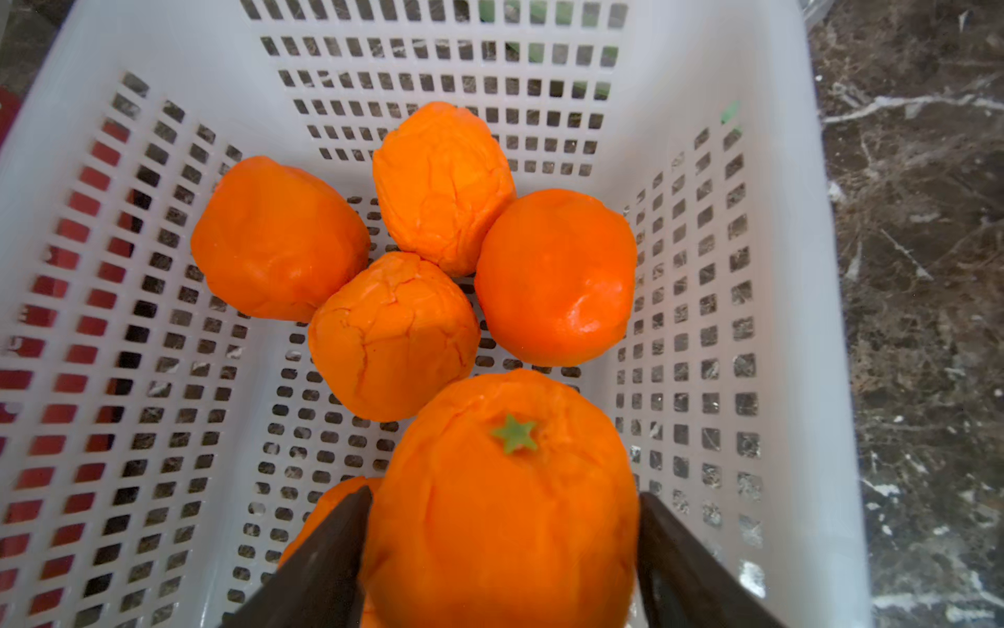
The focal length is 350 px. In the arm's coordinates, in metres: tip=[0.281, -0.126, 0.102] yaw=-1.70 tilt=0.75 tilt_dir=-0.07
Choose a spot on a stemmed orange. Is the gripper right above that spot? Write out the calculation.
Stemmed orange: at (504, 478)
Where the gripper would land: (498, 511)
Offset right in the image ≈ 0.004 m
Offset up in the image ≈ 0.011 m
Image right, in the arm's axes = (cos(yaw), sin(yaw)) = (cos(-1.70), sin(-1.70)) = (-0.129, -0.992)
Image up, in the arm's axes = (-sin(yaw), cos(yaw)) = (0.992, -0.129)
Move = offset right * image right + offset up * image up = 0.004 * (-0.129, -0.992) + 0.011 * (0.992, -0.129) = (0.010, -0.005) m
Target = tip + move = (0.281, -0.126) + (0.010, -0.005) = (0.291, -0.131) m
Distance to move = sqrt(0.010^2 + (-0.005)^2) = 0.011 m
Lined up (within 0.02 m)? 0.011 < 0.02, so yes
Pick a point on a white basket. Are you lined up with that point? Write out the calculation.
White basket: at (706, 81)
Where the gripper would land: (498, 511)
Offset right in the image ≈ 0.083 m
Offset up in the image ≈ 0.141 m
Image right, in the arm's axes = (cos(yaw), sin(yaw)) = (cos(-1.70), sin(-1.70)) = (-0.129, -0.992)
Image up, in the arm's axes = (-sin(yaw), cos(yaw)) = (0.992, -0.129)
Move = offset right * image right + offset up * image up = 0.083 * (-0.129, -0.992) + 0.141 * (0.992, -0.129) = (0.129, -0.101) m
Target = tip + move = (0.281, -0.126) + (0.129, -0.101) = (0.410, -0.227) m
Distance to move = sqrt(0.129^2 + (-0.101)^2) = 0.164 m
Lined up (within 0.02 m)? 0.164 >= 0.02, so no
